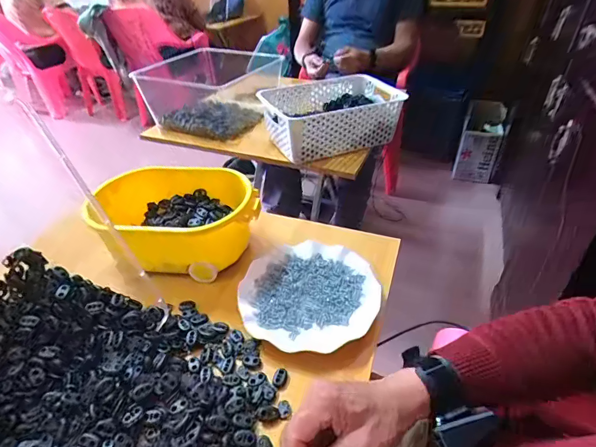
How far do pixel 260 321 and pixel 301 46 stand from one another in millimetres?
1313

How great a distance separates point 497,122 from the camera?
5.243ft

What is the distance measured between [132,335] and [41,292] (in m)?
0.123

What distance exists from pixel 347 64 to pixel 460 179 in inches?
30.88

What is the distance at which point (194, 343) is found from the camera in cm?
44.1

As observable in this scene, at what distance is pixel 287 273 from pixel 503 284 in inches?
29.38

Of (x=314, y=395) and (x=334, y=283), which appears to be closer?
(x=314, y=395)

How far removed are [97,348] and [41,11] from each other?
8.590 feet

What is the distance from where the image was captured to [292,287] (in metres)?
0.500

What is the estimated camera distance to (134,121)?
256.5cm

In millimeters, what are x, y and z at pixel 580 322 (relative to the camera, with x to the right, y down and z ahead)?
(276, 96, 352)

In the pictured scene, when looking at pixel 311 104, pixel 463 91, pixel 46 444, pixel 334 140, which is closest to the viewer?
pixel 46 444

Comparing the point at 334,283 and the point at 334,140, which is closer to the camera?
the point at 334,283

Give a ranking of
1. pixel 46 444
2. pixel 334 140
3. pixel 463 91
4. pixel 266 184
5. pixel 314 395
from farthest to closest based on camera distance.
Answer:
1. pixel 463 91
2. pixel 266 184
3. pixel 334 140
4. pixel 46 444
5. pixel 314 395

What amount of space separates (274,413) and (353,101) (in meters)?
0.803

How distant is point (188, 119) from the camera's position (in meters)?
0.954

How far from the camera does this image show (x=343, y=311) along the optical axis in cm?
46.6

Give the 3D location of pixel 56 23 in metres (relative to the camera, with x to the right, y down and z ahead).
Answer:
(-1.479, -1.226, 2.210)

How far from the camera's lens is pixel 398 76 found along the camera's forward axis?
1.488 m

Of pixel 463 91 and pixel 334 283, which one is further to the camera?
pixel 463 91

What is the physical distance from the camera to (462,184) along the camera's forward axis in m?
1.683

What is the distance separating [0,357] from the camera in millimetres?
384

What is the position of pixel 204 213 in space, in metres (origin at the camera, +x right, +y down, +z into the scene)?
(-0.147, -0.016, 0.569)
